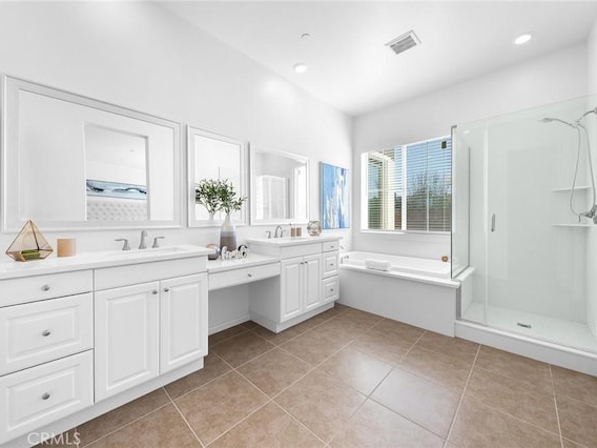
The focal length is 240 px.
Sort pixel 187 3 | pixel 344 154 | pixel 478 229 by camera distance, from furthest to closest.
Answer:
1. pixel 344 154
2. pixel 478 229
3. pixel 187 3

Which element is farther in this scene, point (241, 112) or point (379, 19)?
point (241, 112)

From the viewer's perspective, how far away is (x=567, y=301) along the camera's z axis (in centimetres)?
219

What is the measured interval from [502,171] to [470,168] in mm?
294

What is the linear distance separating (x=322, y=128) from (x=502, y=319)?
3036mm

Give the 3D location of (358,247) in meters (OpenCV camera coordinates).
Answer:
(1.00, 0.39, 4.07)

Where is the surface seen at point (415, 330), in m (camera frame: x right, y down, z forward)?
(1.18, 1.07, 2.46)

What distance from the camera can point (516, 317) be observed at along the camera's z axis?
228cm

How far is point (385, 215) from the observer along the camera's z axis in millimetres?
3832

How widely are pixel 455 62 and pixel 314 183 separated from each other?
6.80 ft

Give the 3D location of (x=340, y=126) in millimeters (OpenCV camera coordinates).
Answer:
(660, -1542, 3885)

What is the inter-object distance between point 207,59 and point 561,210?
138 inches

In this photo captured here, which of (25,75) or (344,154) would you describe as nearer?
(25,75)

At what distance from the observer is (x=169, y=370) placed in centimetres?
161

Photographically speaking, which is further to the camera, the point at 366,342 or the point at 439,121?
the point at 439,121

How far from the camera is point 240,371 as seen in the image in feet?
5.96

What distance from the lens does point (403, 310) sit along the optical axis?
104 inches

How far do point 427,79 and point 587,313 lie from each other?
2842 mm

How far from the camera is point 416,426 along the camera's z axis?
1.33m

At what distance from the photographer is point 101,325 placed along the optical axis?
1348 millimetres

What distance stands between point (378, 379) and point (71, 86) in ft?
9.52

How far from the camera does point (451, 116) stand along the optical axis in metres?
3.15

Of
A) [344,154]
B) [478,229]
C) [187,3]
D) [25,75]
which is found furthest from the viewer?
[344,154]
